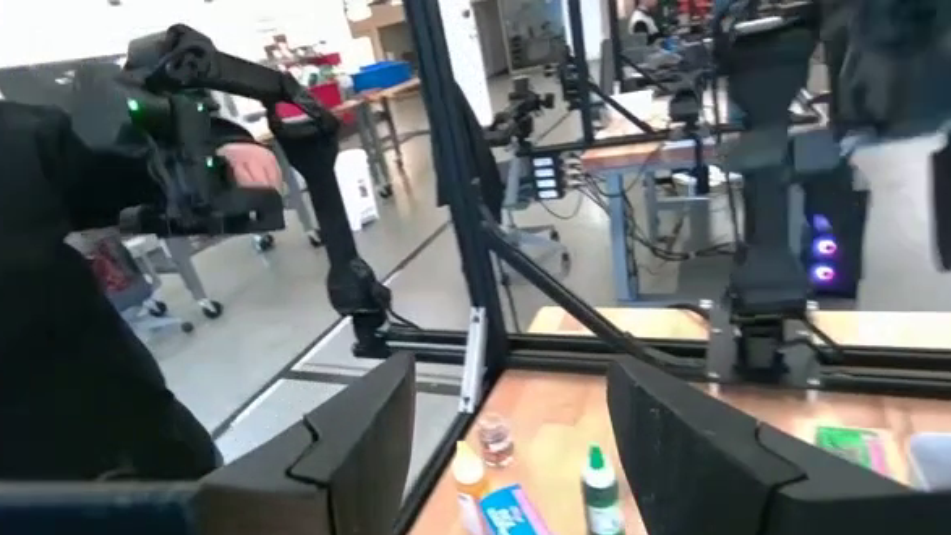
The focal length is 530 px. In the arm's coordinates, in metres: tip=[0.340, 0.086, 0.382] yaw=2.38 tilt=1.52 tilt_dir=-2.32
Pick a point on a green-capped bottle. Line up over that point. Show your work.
Green-capped bottle: pixel (605, 519)
Going straight down, the gripper lands: below the image
Gap right in the image ≈ 0.042 m
Gap up in the image ≈ 0.270 m
Image right, in the arm's axes = (cos(yaw), sin(yaw)) = (cos(2.38), sin(2.38)) = (-0.724, 0.690)
Image up, in the arm's axes = (-sin(yaw), cos(yaw)) = (-0.690, -0.724)
Move = gap right × image right + gap up × image up = 0.042 × (-0.724, 0.690) + 0.270 × (-0.690, -0.724) = (-0.217, -0.167) m
Target = tip + move = (0.340, 0.086) + (-0.217, -0.167) = (0.123, -0.081) m
Distance to move = √((-0.217)² + (-0.167)²) = 0.274 m
Lined up to begin with (within 0.02 m)? 0.274 ≥ 0.02, so no
